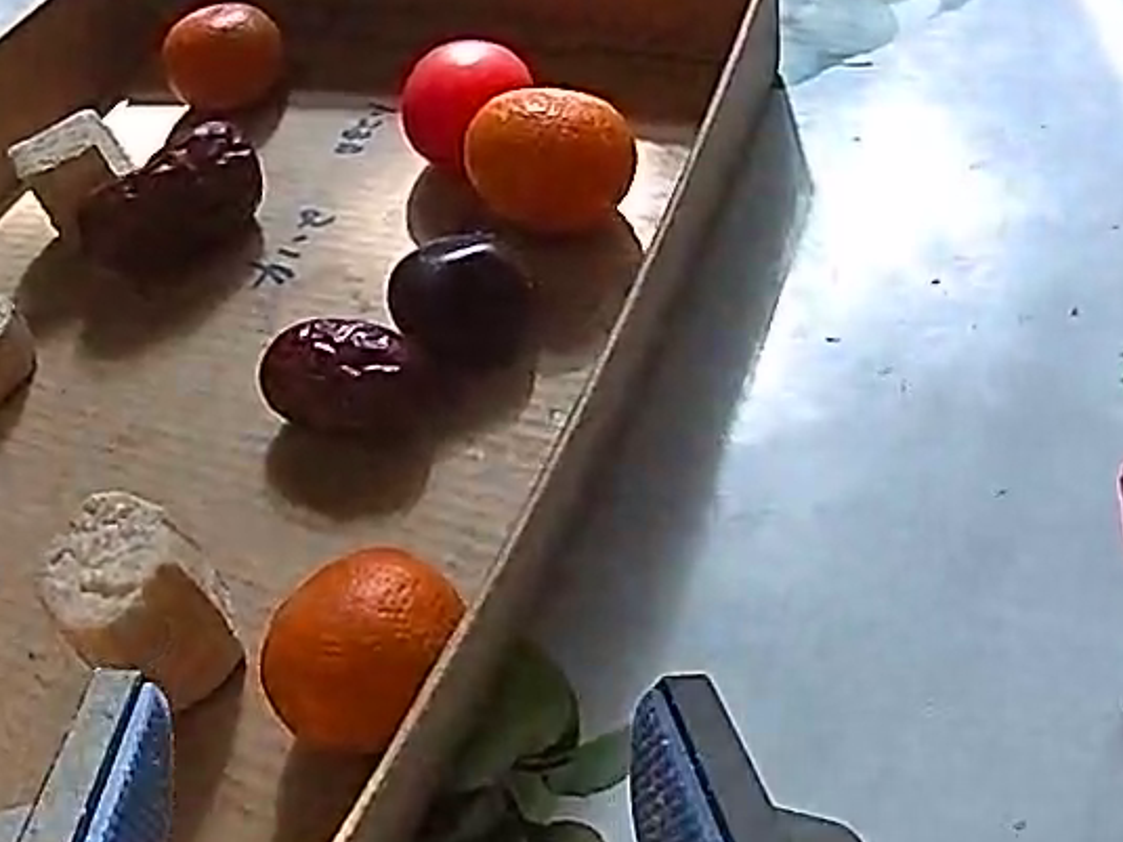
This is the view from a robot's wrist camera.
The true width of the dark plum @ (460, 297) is 25 mm.
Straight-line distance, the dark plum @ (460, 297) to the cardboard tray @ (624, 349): 43 mm.
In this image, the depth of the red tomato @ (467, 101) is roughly 280 mm.
